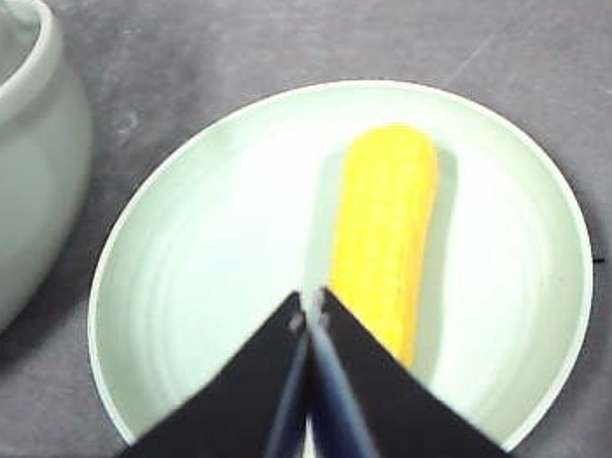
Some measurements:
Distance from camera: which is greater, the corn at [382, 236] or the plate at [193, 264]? The plate is further.
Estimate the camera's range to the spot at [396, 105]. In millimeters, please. The camera is 363 mm from the spot at [396, 105].
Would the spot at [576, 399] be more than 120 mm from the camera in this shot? Yes.
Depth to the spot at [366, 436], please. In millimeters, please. Looks like 87 mm.
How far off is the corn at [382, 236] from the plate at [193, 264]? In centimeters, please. That's roughly 9.8 cm.
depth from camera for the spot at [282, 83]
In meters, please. It's about 0.419 m away.
